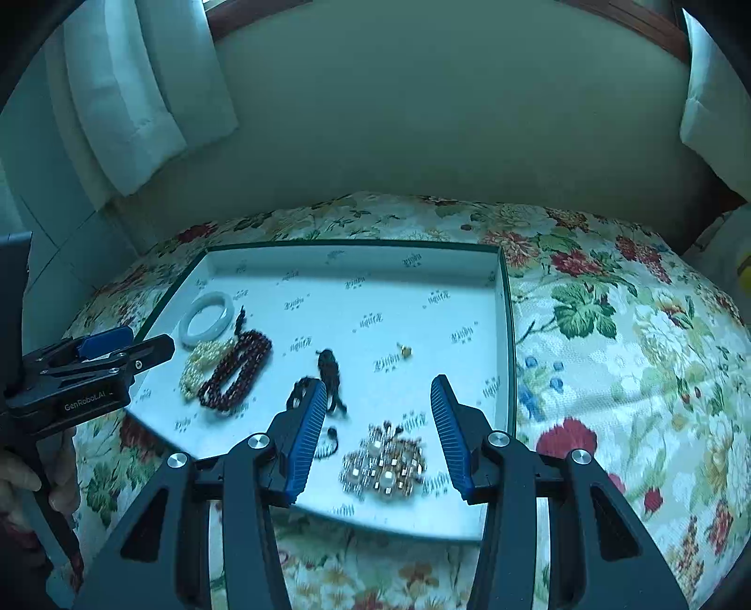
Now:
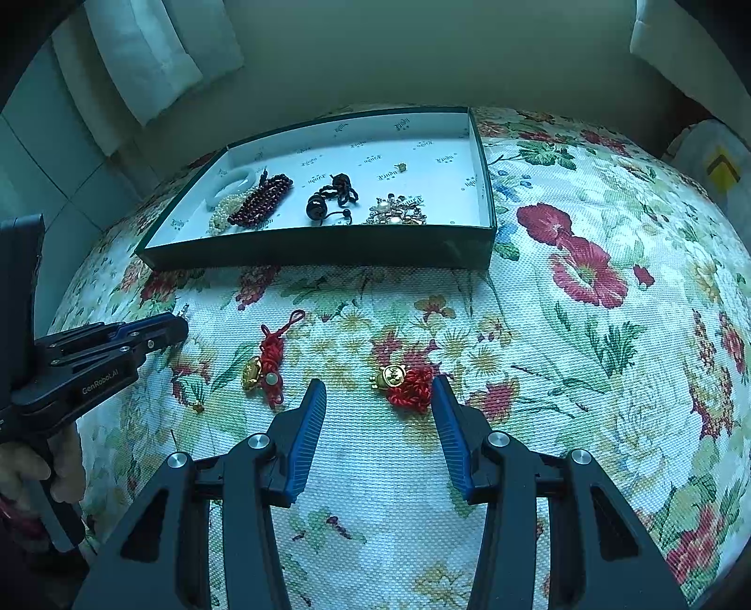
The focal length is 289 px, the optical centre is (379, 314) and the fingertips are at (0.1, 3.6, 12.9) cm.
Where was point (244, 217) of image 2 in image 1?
[214, 395]
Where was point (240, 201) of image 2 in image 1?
[212, 361]
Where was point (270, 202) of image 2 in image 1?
[245, 373]
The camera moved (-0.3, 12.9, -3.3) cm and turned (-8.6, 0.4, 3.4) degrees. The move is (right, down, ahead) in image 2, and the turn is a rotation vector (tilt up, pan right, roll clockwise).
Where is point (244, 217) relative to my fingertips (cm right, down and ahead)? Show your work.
Match in image 1: (214, 395)
Lens distortion: too large to triangulate
Depth ≈ 23.4 cm
Right of the camera ≈ -12.4 cm
Down from the camera ≈ -8.9 cm
From the fingertips = (right, down, depth) − fingertips = (-12.4, -8.9, 23.4) − (0.1, 3.6, 12.9) = (-12.5, -12.5, 10.5) cm
Between the fingers? no
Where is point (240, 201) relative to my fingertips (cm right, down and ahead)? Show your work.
Match in image 1: (212, 361)
Lens distortion: too large to triangulate
Depth ≈ 25.6 cm
Right of the camera ≈ -14.3 cm
Down from the camera ≈ -11.6 cm
From the fingertips = (right, down, depth) − fingertips = (-14.3, -11.6, 25.6) − (0.1, 3.6, 12.9) = (-14.4, -15.2, 12.7) cm
Between the fingers? no
